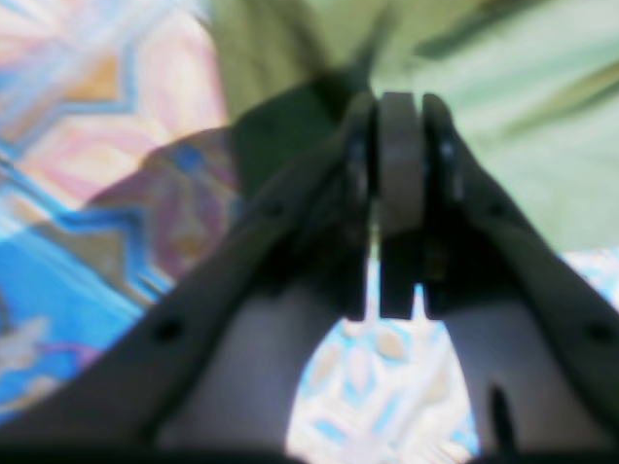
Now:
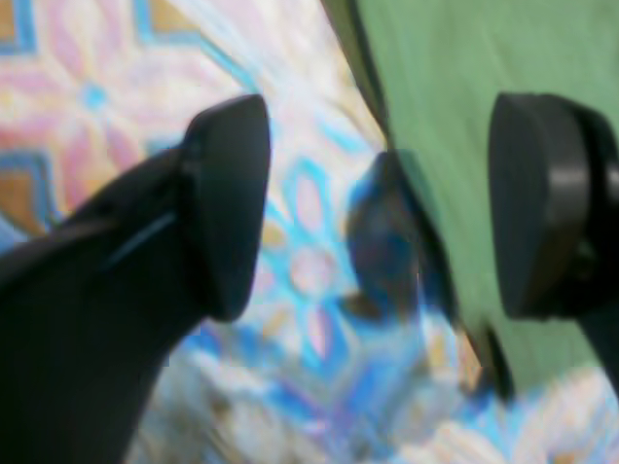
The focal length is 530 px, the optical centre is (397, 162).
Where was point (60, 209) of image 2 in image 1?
[151, 268]
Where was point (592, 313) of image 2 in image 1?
on the gripper
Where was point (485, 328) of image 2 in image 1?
hidden
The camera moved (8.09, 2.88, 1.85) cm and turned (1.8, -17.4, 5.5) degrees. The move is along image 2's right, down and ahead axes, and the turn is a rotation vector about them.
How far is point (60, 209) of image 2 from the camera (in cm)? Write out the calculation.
Match in image 1: (151, 268)
Lens distortion: small
Without the rotation = (151, 268) rotated by (-1.8, 17.4, -5.5) degrees = (337, 290)
Shift in x = 337 - 60 = 277 px
Pixels from centre = 337 - 397 = -60 px
Depth = (focal length × move right - pixels from centre × move ahead) / shift = (530 × 8.09 - (-60) × 1.85) / 277 = (4287.7 - (-111)) / 277 = 4398.7 / 277 = 15.9 cm
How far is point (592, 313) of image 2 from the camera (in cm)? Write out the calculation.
Match in image 1: it moves with the camera, so can't triangulate
Estimated depth ≈ 9.2 cm
